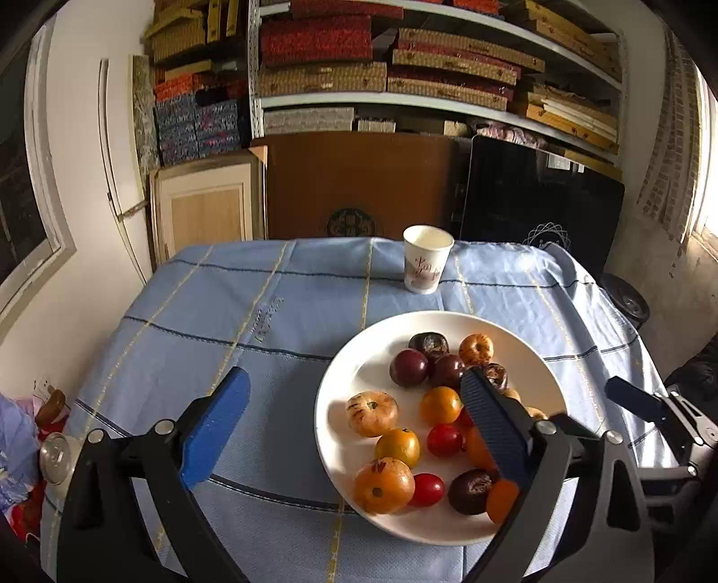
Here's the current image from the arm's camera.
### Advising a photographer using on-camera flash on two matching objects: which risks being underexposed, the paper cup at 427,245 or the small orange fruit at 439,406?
the paper cup

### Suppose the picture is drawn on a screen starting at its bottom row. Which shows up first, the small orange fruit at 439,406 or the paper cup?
the small orange fruit

